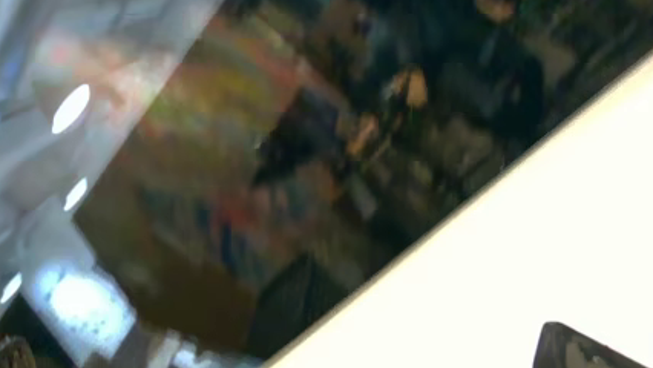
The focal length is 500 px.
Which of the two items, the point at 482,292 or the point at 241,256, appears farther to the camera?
the point at 241,256

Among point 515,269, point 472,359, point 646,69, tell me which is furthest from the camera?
point 472,359

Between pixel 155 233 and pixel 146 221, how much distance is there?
39 mm

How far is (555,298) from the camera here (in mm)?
709

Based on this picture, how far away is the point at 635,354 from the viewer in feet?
2.419

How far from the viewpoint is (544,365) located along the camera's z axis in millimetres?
96

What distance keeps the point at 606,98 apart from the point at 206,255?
944 millimetres

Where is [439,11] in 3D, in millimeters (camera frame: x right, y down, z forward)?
(260, -406, 1205)

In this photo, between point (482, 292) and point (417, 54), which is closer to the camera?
point (482, 292)

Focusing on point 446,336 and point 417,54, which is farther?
point 417,54

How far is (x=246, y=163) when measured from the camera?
1255mm

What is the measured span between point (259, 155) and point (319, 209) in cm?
20.5

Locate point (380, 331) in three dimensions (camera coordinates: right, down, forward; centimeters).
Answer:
(8.0, 22.4, 76.0)

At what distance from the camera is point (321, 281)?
1268mm

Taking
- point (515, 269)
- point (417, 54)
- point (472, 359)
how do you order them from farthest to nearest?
point (417, 54) → point (472, 359) → point (515, 269)

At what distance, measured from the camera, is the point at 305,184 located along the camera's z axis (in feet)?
4.160

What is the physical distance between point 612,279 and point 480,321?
0.176 metres

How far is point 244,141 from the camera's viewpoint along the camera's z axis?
1244mm

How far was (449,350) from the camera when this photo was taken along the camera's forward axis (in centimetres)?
76.0

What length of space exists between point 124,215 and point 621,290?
1038 millimetres

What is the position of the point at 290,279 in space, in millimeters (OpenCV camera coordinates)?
(-95, 243, 1256)

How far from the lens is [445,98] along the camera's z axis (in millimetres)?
1246

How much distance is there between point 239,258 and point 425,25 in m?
0.732
